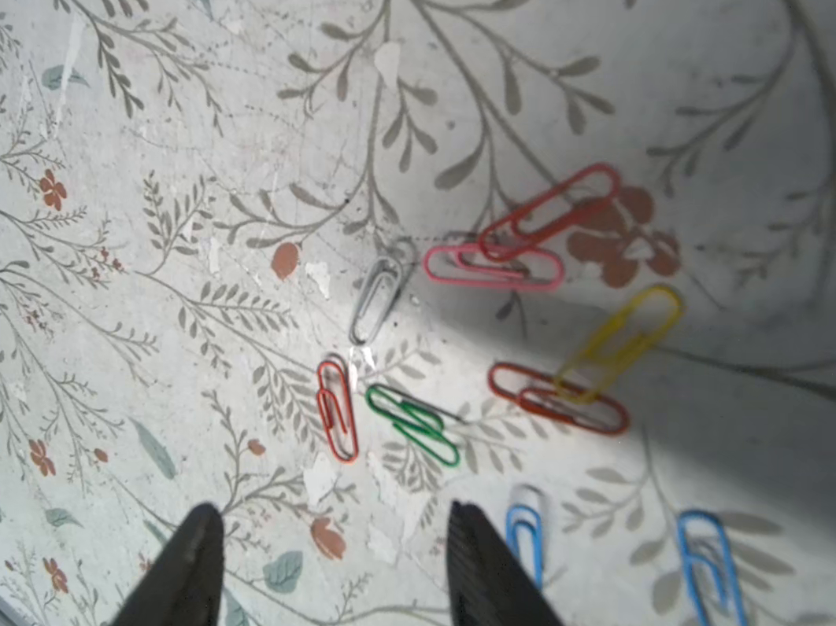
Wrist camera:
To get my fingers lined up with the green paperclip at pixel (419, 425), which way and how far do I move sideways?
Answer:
right 0.7 in
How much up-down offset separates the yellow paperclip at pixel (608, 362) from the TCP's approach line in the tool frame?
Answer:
up 0.8 in
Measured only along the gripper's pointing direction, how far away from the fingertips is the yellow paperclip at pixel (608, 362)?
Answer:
about 0.8 in
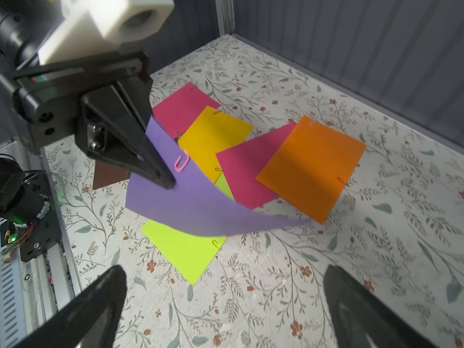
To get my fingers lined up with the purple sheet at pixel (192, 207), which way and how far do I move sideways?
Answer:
left 1.2 in
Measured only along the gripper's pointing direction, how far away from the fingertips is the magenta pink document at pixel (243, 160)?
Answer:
about 14.0 in
